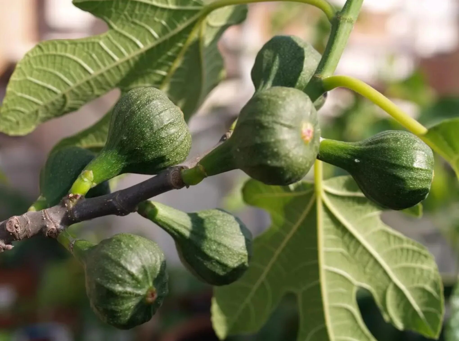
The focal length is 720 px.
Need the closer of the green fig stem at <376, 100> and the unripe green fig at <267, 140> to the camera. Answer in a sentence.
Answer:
In the depth comparison of the green fig stem at <376, 100> and the unripe green fig at <267, 140>, the closer one is the unripe green fig.
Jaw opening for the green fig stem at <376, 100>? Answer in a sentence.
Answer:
In reality, the green fig stem at <376, 100> is 0.5 centimetres wide.
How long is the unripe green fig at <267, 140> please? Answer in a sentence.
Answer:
The actual length of the unripe green fig at <267, 140> is close to 4.8 centimetres.
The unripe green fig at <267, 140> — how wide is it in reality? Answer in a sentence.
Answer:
For the unripe green fig at <267, 140>, the width is 3.0 centimetres.
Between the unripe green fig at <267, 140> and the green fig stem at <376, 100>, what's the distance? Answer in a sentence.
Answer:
distance from the unripe green fig at <267, 140> to the green fig stem at <376, 100> is roughly 7.2 centimetres
